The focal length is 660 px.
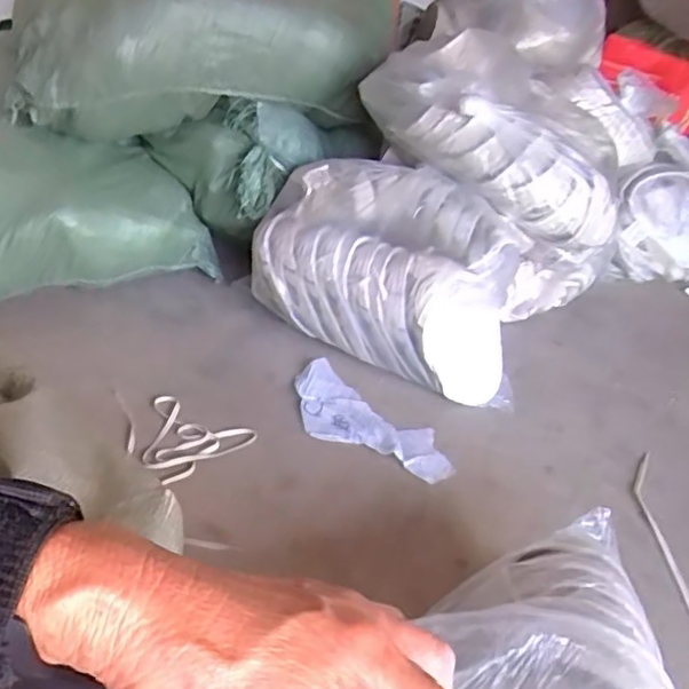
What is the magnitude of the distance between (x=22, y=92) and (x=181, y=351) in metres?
0.550

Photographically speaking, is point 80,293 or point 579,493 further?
point 80,293

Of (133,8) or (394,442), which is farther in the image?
(133,8)

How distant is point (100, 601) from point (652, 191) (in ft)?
4.542

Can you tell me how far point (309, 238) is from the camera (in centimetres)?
107.2

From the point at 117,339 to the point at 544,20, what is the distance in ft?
3.157

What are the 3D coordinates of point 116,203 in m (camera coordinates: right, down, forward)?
(-0.422, -0.261, 1.226)

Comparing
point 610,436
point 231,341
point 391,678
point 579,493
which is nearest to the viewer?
point 391,678

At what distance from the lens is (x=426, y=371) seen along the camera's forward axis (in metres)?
1.036

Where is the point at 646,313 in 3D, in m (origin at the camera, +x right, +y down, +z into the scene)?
(0.579, -0.060, 1.273)

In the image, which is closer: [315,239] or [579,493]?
[579,493]

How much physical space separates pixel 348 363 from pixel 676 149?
2.538 ft

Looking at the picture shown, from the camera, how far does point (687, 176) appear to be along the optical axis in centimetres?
126.9

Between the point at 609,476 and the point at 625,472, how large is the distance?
0.030m

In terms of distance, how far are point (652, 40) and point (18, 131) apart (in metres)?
1.482

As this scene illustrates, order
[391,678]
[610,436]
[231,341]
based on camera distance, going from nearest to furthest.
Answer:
[391,678], [610,436], [231,341]

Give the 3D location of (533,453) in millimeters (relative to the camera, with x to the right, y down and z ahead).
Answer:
(267, 154, 936)

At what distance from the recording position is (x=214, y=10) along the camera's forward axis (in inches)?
45.36

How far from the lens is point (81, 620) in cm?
18.0

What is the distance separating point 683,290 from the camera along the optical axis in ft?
4.393

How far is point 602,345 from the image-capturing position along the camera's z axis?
1.196 m

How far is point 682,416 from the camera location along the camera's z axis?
3.397ft

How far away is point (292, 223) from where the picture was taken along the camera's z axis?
1140 mm
